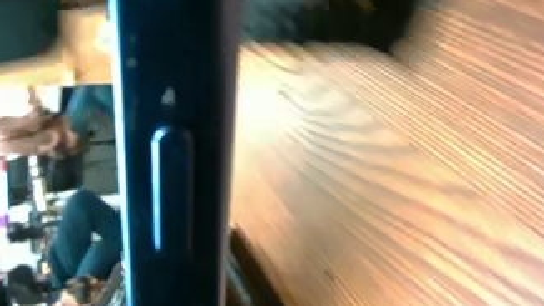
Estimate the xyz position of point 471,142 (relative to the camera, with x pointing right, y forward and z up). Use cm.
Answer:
(10.1, 29.6, 0.7)

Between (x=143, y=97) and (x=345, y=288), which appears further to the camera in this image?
(x=345, y=288)

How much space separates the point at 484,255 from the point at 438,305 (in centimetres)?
5.0

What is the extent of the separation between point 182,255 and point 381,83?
0.302 meters

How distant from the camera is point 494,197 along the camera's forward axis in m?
0.287

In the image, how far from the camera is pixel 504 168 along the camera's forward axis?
0.919 feet

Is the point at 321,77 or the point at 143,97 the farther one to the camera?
the point at 321,77

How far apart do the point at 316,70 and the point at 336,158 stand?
6.8 centimetres

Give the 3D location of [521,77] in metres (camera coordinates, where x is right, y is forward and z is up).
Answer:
(0.114, 0.265, 0.036)

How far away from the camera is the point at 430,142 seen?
0.321m

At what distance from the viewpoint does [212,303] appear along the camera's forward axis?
0.223 feet

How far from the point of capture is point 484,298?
30.0 cm

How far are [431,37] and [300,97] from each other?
142 millimetres

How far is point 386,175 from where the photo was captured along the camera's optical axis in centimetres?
35.5

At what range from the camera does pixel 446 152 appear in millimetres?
311

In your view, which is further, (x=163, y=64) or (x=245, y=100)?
(x=245, y=100)

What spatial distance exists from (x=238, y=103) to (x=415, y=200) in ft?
0.797

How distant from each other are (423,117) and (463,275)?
8.7 centimetres

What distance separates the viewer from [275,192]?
0.486 m

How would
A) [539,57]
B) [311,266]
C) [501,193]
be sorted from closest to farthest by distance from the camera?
[539,57] < [501,193] < [311,266]

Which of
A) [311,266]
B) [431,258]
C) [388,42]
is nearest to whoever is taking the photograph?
[388,42]

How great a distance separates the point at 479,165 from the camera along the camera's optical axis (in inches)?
11.51

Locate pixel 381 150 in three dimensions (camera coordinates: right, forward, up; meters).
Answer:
(0.068, 0.357, 0.003)
